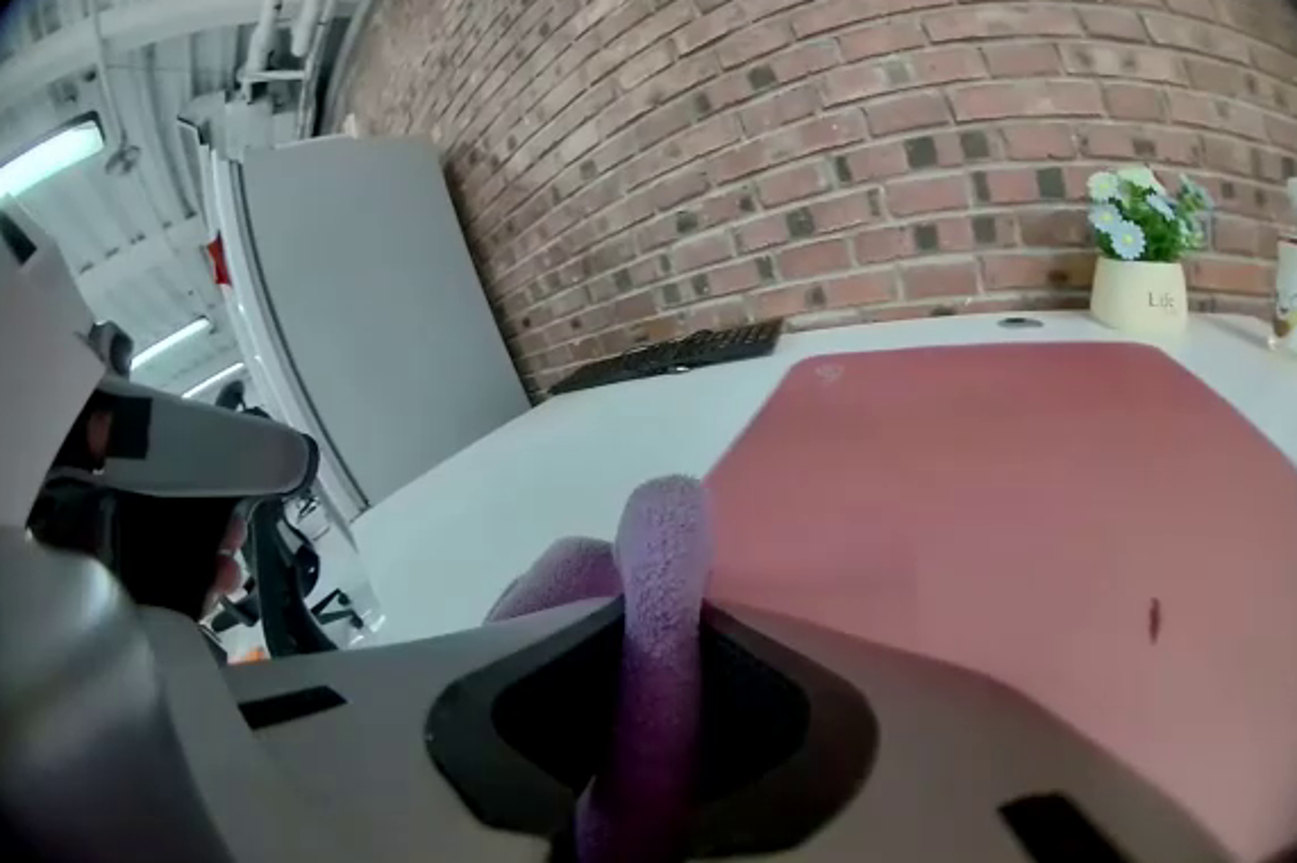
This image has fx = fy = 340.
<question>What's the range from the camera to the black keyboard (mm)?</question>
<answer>~451 millimeters</answer>
